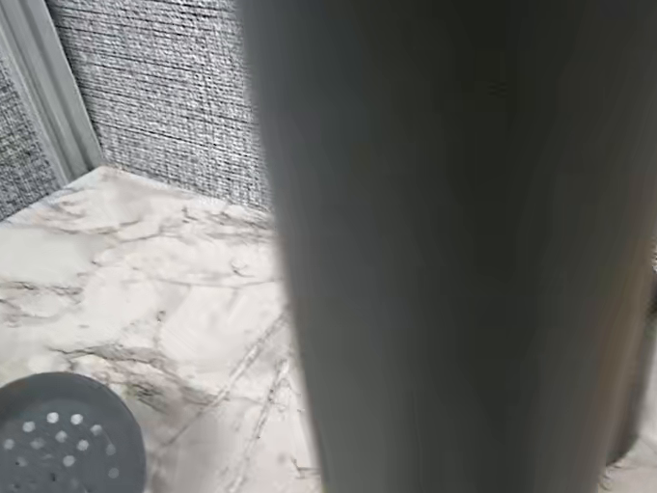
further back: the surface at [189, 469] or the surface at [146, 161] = surface at [146, 161]
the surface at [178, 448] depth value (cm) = 42.8
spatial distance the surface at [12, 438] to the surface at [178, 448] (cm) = 9.0
